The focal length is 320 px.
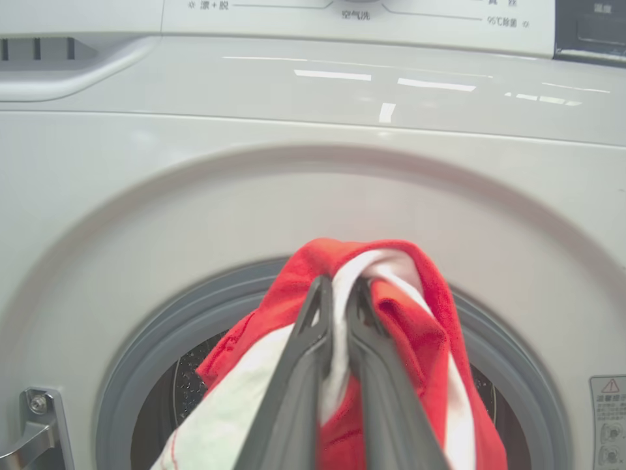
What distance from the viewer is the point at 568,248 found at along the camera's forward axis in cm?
14.2

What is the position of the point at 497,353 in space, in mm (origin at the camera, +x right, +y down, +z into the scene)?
(95, 61, 161)

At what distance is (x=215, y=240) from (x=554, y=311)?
0.567ft

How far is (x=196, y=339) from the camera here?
0.180 metres

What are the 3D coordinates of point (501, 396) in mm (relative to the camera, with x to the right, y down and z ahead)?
(99, 85, 163)

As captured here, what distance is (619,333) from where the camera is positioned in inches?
5.91

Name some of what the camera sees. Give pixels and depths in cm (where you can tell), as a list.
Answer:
- red garment [417,319]
- grey door seal [131,365]: 18.8 cm
- metal hinge [36,424]: 19.4 cm

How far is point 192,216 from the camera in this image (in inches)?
6.32

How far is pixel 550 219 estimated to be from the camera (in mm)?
138

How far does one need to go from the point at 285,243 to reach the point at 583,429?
0.192 meters

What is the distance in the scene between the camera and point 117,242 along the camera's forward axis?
16.6 cm

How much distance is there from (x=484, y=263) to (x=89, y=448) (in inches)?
9.98

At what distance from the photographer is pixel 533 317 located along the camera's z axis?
0.155 meters

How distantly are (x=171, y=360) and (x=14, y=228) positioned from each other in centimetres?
10.4

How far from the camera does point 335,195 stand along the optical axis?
151 mm

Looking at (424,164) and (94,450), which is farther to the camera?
(94,450)
